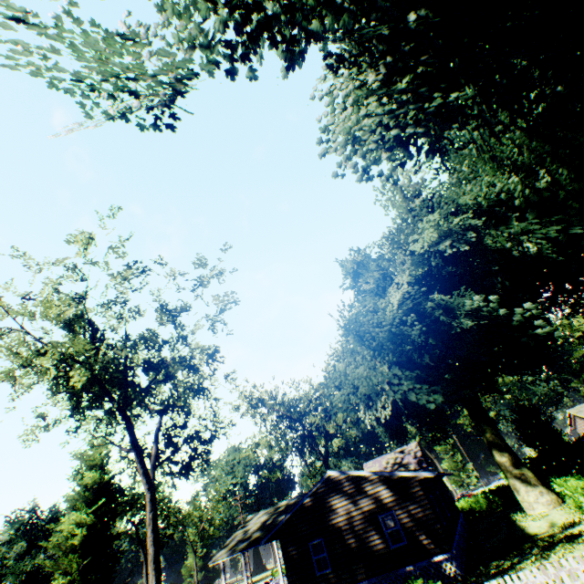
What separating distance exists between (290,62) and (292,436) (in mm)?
54911

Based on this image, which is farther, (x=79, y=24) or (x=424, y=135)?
(x=79, y=24)

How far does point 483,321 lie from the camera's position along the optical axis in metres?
19.0

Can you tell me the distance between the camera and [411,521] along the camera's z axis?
17094 millimetres

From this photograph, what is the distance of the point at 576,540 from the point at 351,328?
15.2 meters

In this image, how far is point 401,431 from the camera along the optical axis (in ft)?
97.5

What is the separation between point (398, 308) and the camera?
2103 centimetres

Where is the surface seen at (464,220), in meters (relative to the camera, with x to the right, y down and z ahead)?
(12.35, -5.12, 20.86)

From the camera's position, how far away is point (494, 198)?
74.7 ft

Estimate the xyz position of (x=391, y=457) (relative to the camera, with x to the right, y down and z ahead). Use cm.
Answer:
(1884, 3151, 5556)

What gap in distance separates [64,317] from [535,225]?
31.5m

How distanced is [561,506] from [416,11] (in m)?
28.2

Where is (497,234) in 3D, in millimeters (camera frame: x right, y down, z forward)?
(15844, -4462, 22484)

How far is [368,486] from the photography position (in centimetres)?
1886

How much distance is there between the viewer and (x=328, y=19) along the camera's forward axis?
279 inches

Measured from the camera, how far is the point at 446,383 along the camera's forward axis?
23016 millimetres

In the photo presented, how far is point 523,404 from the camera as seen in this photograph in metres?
35.0

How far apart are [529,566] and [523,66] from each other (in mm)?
23151

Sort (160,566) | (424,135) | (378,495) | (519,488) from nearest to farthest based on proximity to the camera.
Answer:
(424,135) < (160,566) < (378,495) < (519,488)

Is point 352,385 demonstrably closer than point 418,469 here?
Yes

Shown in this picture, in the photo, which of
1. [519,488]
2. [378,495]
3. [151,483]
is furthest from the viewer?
[519,488]

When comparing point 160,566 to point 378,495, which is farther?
point 378,495

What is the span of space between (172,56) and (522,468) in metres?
31.5
